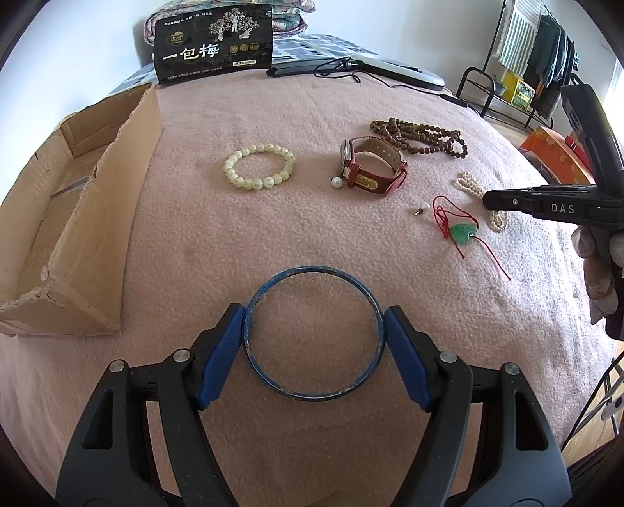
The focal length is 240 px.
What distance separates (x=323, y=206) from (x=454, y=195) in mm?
128

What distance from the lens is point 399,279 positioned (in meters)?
0.138

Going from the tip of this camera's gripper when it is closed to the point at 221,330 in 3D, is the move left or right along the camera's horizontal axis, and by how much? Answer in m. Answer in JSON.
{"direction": "left", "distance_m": 0.036}

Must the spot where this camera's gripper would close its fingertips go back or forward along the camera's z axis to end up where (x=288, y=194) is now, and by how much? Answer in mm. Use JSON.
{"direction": "forward", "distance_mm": 39}

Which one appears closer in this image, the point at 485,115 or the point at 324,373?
the point at 324,373

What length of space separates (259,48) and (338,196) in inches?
15.67

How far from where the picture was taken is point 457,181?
204mm

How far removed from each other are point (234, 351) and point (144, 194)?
152 mm

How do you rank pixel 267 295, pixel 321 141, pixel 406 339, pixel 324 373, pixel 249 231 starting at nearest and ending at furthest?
1. pixel 406 339
2. pixel 324 373
3. pixel 267 295
4. pixel 249 231
5. pixel 321 141

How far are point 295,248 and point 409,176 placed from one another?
0.127m

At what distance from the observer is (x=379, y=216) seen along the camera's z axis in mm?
165

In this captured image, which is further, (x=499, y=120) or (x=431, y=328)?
(x=499, y=120)

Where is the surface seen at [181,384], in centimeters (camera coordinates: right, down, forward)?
(-4.0, 4.2, 5.6)

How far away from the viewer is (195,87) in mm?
308

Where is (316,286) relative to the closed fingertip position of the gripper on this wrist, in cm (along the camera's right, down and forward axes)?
(0.2, -1.3, 0.1)

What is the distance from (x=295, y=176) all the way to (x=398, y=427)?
0.181 meters

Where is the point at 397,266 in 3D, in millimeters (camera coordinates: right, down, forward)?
(52, 13, 143)

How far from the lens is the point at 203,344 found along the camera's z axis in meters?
0.077

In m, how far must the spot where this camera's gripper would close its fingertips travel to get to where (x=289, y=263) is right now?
0.029

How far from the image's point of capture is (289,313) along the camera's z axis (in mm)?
121

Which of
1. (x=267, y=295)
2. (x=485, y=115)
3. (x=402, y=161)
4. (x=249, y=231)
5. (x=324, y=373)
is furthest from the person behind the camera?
(x=485, y=115)

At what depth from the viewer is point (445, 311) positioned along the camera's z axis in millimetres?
128

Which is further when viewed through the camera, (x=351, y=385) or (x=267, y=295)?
(x=267, y=295)

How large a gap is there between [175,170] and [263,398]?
188 mm

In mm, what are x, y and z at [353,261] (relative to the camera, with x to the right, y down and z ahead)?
(24, 9, 142)

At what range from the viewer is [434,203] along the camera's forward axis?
182 millimetres

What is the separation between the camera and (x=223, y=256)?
0.446 ft
